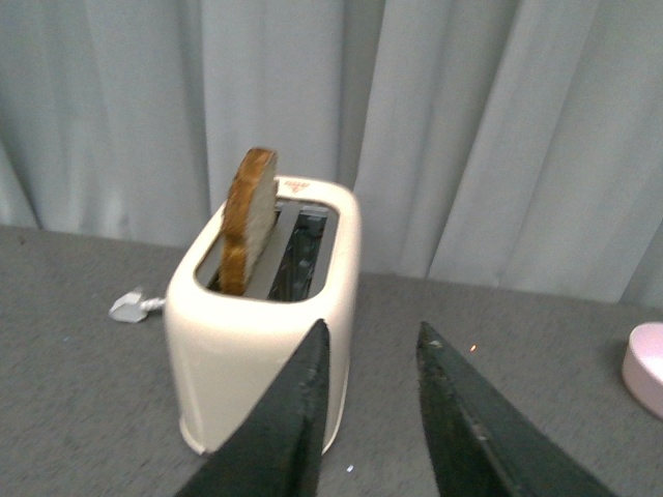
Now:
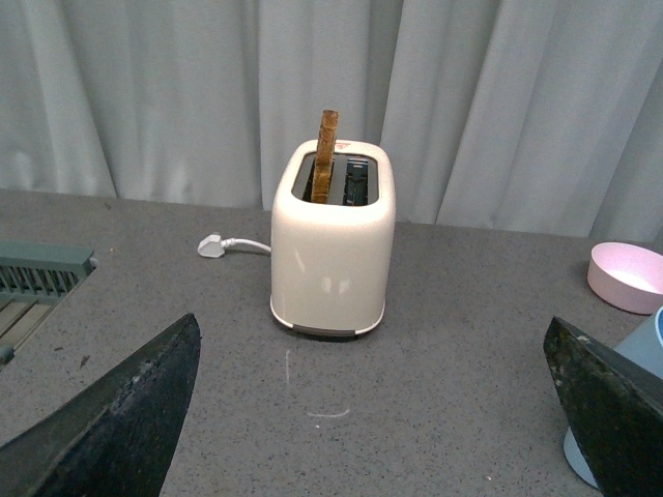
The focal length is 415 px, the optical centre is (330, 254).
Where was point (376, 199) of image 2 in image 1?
[321, 286]
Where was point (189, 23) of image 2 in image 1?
[108, 15]
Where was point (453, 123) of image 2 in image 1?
[452, 156]
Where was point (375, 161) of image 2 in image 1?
[337, 213]
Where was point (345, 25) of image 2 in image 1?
[311, 24]
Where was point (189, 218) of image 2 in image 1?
[117, 261]
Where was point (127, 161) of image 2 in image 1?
[49, 184]
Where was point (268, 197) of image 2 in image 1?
hidden
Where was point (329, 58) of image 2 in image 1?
[291, 67]
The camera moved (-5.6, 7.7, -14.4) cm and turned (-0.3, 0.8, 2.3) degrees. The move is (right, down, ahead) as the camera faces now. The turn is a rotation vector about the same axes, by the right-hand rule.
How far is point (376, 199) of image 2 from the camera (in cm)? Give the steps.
Same point in image 1: (321, 286)
Lens distortion: small
Without the rotation = (321, 286) rotated by (0.3, -0.8, -2.3) degrees = (316, 284)
Disparity in y = 284 - 199 = 85 px
Pixels from centre = 284 - 254 = 30 px
Depth = (focal length * move down - pixels from centre * move ahead) / disparity = (415 * 7.7 - 30 * (-14.4)) / 85 = (3195.5 - (-432)) / 85 = 3627.5 / 85 = 42.7 cm
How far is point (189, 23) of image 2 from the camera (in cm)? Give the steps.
Same point in image 1: (108, 15)
Lens distortion: small
Without the rotation = (108, 15) rotated by (0.3, -0.8, -2.3) degrees = (90, 20)
Disparity in x = 90 - 189 = -99 px
Pixels from centre = 90 - 330 = -240 px
Depth = (focal length * move right - pixels from centre * move ahead) / disparity = (415 * (-5.6) - (-240) * (-14.4)) / (-99) = (-2324 - 3456) / (-99) = -5780 / (-99) = 58.4 cm
